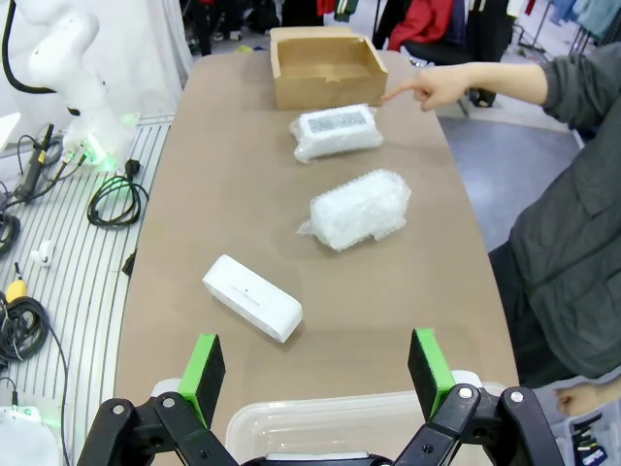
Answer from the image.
Check: pixel 531,128 nearer than 500 cm to camera? Return JSON.
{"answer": true}

Does pixel 166,44 appear closer to the camera than pixel 529,17 in this picture? Return JSON.
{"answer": true}

how far away is pixel 351,156 from pixel 529,17
I need it in cm. Return JSON.
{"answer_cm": 480.3}

How far off is pixel 128,376 from pixel 186,351? I need it in cm. Return JSON.
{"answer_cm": 9.9}

Nearer to camera: pixel 351,156, or pixel 128,376? Return JSON.
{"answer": "pixel 128,376"}

How distant is pixel 531,128 from pixel 310,349? I need it in cm. Return JSON.
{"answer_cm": 263.4}

At what distance from the camera does pixel 310,349 appear? I need it in cm. Return JSON.
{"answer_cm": 47.5}

Compute the depth of pixel 186,351 in camera coordinates. I need it in cm. Return JSON.
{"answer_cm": 46.7}

